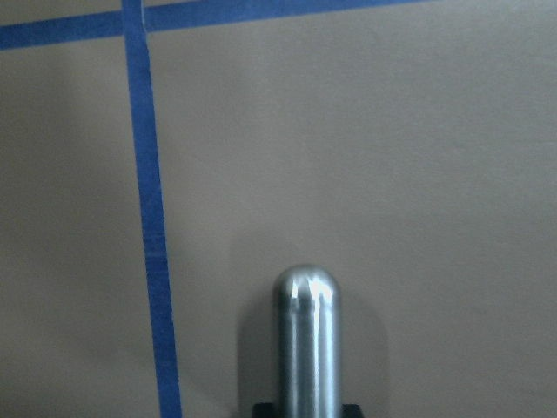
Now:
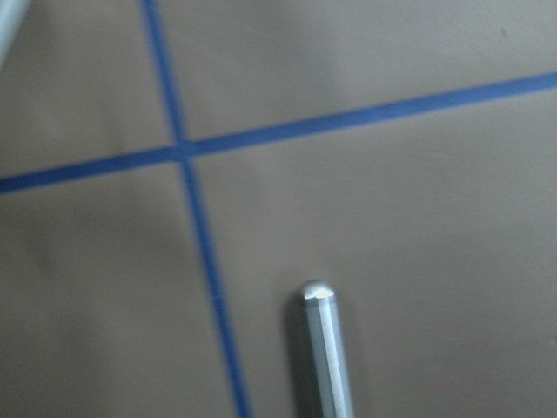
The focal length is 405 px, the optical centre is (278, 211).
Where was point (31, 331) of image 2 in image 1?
out of view
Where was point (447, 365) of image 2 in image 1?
out of view
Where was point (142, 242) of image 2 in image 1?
out of view
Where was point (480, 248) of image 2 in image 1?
[536, 244]
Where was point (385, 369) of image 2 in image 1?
out of view
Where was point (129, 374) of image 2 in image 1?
out of view
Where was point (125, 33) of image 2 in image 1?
out of view
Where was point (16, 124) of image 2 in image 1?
out of view
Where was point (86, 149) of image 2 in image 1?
out of view
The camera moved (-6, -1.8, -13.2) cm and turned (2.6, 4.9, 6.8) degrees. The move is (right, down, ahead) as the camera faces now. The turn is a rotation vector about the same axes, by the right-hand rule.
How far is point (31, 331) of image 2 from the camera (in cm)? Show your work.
Same point in image 1: out of view, so can't triangulate
Estimated depth ≈ 30.0 cm
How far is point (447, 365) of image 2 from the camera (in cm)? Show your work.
Same point in image 1: out of view, so can't triangulate
Estimated depth ≈ 29.4 cm
